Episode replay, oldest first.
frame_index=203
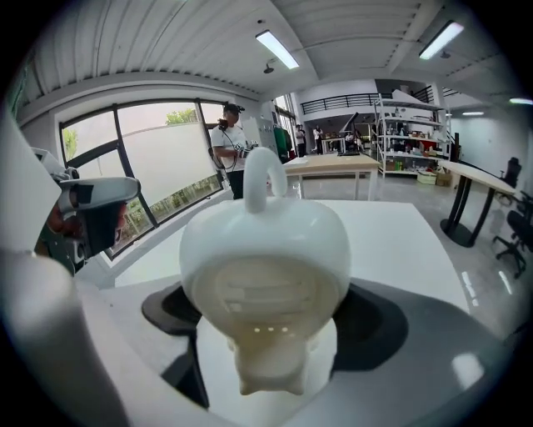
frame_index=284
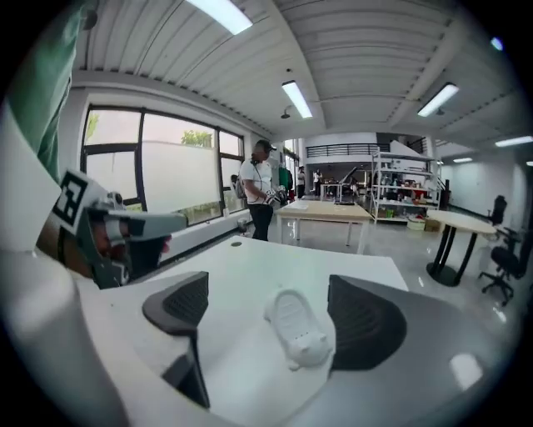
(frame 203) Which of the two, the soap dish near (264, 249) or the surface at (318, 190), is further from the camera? the surface at (318, 190)
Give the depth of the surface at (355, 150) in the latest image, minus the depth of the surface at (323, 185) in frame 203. 61.7 inches
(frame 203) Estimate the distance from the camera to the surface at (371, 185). about 34.0 inches
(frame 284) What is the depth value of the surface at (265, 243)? about 25.0 inches
